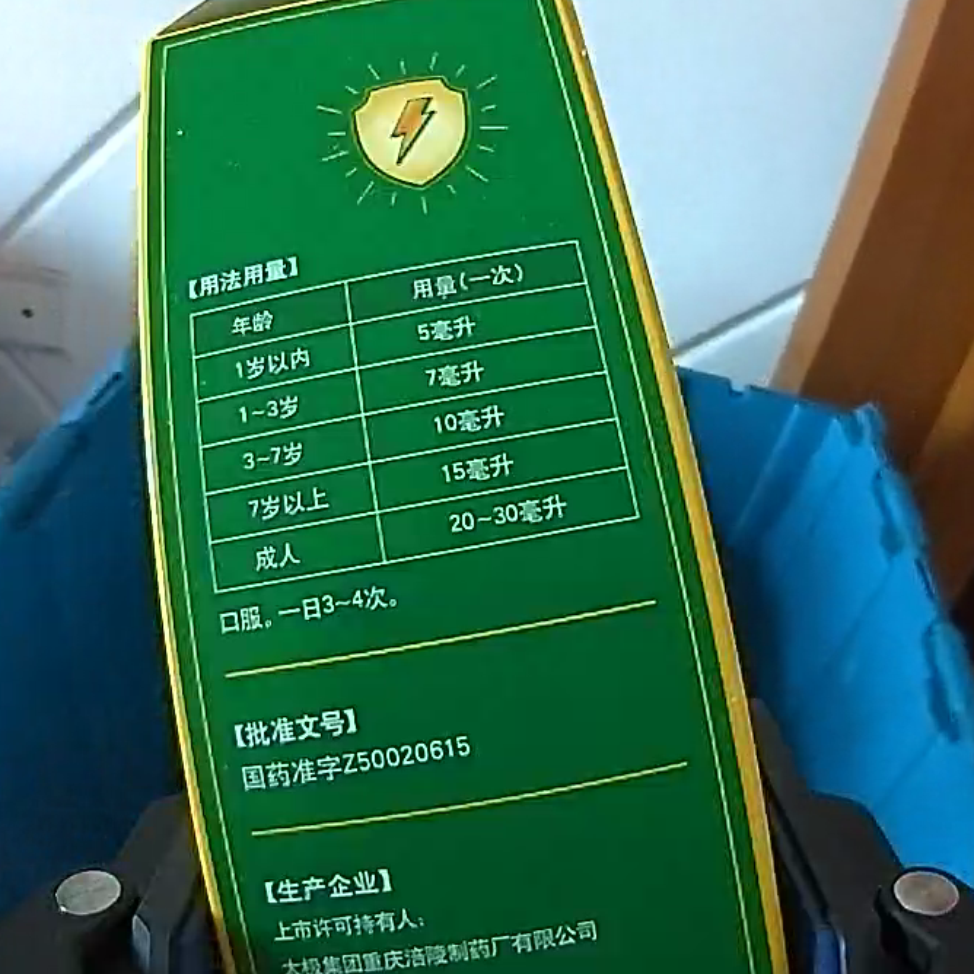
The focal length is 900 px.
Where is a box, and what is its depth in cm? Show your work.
Position in the image: (470, 653)
Opposite edges: (170, 669), (726, 583)
Apparent span = sqrt((726 - 170)^2 + (669 - 583)^2) = 563 px
Real span ≈ 5.9 cm
Depth = focal length * real span / apparent span = 900 * 5.9 / 563 = 9.4 cm
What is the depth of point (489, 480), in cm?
9.4
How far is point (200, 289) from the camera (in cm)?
9.9
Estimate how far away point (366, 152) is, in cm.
10.3
